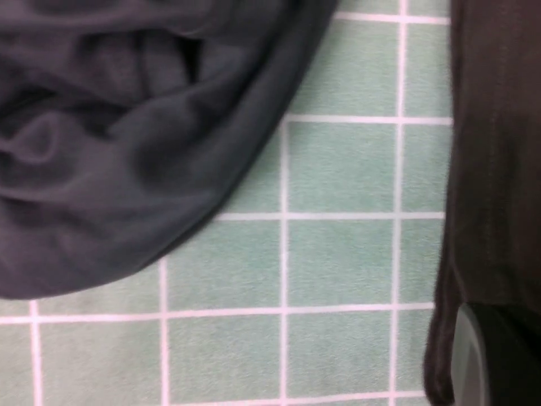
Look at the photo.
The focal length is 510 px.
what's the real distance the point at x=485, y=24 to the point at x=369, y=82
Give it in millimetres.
~47 millimetres

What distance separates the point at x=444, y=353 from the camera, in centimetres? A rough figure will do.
~21 centimetres

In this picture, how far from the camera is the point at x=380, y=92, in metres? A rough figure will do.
~0.20 metres

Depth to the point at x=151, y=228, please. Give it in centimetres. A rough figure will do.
~17 centimetres

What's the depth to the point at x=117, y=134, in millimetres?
~149 millimetres

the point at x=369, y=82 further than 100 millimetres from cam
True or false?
true

